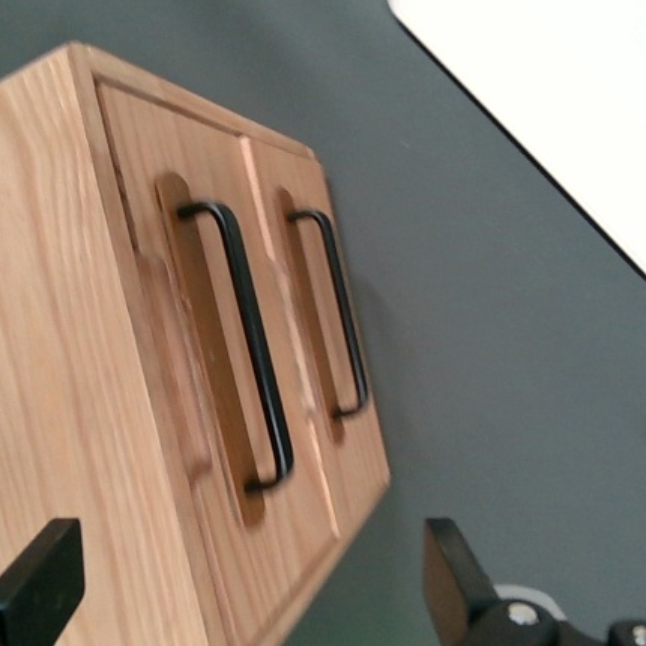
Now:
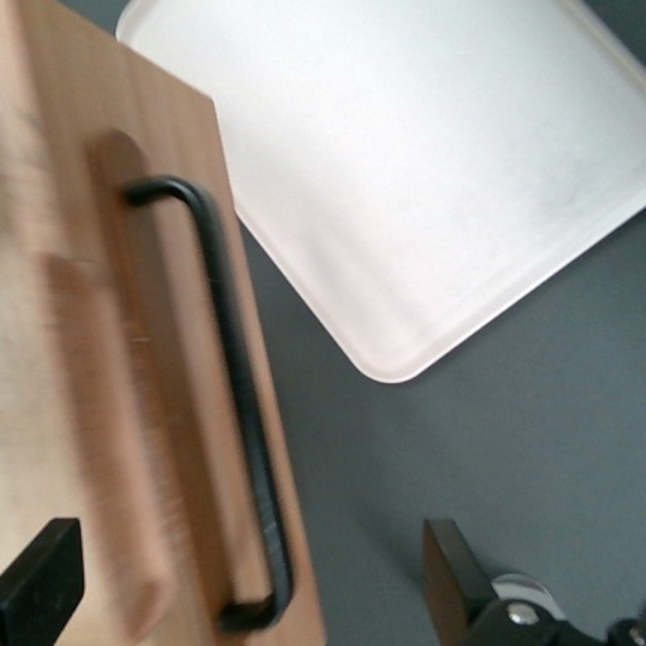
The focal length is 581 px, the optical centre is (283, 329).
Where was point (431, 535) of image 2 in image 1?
on the gripper
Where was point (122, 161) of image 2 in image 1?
moved
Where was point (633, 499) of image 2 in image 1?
out of view
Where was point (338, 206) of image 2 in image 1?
[630, 129]
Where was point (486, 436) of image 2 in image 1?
out of view
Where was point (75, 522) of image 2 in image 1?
on the gripper
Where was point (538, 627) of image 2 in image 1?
on the gripper
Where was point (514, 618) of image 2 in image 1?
on the gripper
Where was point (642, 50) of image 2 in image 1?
out of view
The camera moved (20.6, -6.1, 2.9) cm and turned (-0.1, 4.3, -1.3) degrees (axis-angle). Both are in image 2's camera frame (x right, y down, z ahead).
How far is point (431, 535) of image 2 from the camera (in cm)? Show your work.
Same point in image 1: it moves with the camera, so can't triangulate
Depth by eye: about 13.2 cm
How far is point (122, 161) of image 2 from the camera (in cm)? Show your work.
Same point in image 1: it moved, so can't triangulate
Depth by eye: about 20.9 cm
